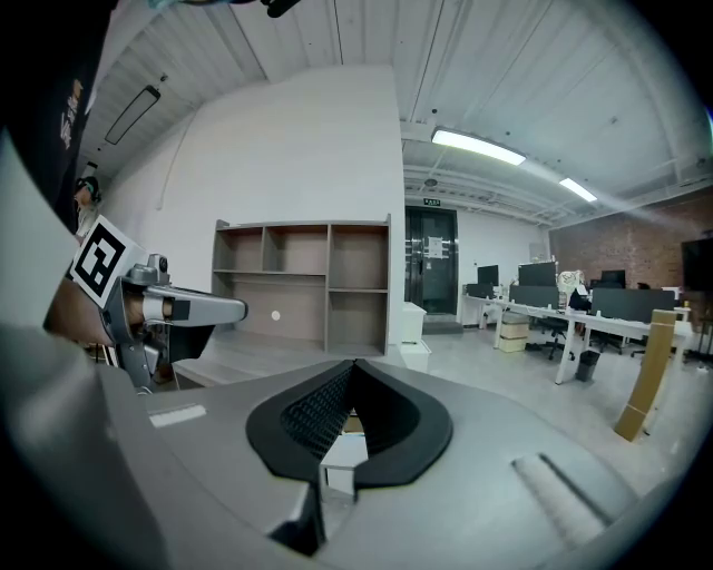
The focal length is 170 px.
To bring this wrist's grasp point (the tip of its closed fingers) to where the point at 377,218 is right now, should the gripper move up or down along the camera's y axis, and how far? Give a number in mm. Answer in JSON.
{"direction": "up", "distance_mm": 355}

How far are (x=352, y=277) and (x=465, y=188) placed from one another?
11.613ft

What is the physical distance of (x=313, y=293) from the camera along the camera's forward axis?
2.676ft

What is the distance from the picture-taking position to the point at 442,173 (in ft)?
7.42

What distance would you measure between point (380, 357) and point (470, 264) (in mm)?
3733

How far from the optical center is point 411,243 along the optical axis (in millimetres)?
3606

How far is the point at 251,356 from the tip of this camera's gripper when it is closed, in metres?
0.67

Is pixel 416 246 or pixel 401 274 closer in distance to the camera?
pixel 401 274

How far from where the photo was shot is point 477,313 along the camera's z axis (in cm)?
332.3

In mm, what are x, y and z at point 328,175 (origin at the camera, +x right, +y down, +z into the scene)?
(-159, -563, 822)

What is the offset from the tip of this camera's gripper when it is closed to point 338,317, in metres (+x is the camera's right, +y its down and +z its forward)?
(-0.088, 0.140, 0.707)

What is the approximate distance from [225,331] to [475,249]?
4.41 meters

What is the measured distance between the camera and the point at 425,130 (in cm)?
158.2

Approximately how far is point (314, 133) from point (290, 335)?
1205 mm

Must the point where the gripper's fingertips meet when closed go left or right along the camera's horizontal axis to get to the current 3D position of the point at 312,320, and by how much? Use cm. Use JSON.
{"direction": "left", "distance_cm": 21.9}

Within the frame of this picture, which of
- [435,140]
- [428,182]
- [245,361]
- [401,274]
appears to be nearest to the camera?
[245,361]

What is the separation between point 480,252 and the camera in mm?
3352

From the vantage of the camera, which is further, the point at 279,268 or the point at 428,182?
the point at 428,182

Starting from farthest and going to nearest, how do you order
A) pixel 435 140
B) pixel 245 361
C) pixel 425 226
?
1. pixel 425 226
2. pixel 435 140
3. pixel 245 361

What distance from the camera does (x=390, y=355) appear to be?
0.67 m

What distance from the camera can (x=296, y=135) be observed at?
832 mm

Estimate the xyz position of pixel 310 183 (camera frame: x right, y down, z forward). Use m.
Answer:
(-0.256, -0.522, 0.825)

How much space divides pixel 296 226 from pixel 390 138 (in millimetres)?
760

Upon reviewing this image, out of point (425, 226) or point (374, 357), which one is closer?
point (374, 357)

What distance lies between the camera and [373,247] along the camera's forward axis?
0.81 meters

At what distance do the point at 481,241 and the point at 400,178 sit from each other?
3703 millimetres

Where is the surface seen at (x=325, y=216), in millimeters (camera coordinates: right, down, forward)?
(-160, -319, 821)
